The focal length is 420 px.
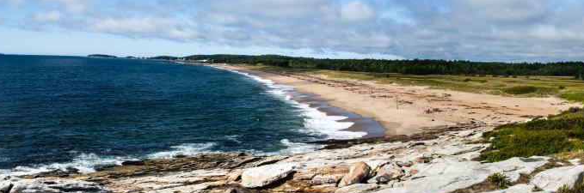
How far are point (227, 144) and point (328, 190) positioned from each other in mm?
17643

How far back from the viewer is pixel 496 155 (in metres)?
19.5

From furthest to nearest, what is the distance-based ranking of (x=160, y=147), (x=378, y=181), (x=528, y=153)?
(x=160, y=147) > (x=528, y=153) > (x=378, y=181)

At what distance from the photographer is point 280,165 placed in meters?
19.8

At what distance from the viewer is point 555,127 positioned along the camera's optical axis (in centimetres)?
2658

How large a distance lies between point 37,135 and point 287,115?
25.4 metres

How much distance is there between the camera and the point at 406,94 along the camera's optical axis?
7229 centimetres

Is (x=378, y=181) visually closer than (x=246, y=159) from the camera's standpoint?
Yes

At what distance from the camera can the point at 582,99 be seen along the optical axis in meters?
56.3

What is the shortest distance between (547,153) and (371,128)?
802 inches

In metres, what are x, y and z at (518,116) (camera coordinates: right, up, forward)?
(23.89, -2.12, 45.60)

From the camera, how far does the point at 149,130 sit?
1516 inches

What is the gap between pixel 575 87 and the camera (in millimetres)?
81856

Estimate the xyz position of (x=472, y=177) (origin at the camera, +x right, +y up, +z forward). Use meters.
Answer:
(5.44, -2.45, 12.92)

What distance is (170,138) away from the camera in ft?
116

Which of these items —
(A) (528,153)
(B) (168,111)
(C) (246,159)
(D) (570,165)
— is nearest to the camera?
(D) (570,165)

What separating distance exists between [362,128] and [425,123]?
620cm

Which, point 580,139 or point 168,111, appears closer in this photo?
point 580,139

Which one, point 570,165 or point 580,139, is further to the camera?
point 580,139

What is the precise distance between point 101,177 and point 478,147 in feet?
67.8

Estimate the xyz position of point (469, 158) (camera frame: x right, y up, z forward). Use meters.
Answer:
(8.45, -2.97, 20.45)

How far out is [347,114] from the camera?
49.9 meters

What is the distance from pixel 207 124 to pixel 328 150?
18.1 meters
